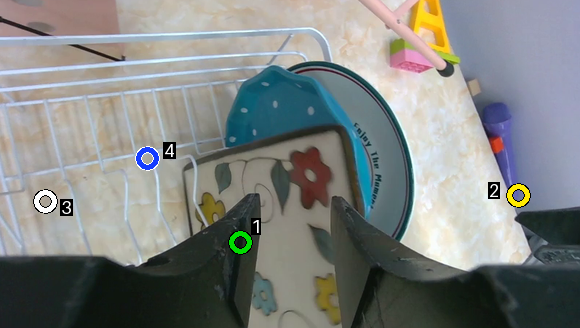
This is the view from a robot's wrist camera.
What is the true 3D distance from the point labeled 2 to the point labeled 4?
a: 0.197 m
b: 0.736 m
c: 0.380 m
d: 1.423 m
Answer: b
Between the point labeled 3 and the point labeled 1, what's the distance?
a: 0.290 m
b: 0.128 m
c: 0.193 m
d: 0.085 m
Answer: a
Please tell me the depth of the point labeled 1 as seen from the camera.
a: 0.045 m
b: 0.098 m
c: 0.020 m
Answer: b
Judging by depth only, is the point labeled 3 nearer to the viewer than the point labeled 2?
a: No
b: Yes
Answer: b
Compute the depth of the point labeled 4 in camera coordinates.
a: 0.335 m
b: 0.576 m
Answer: a
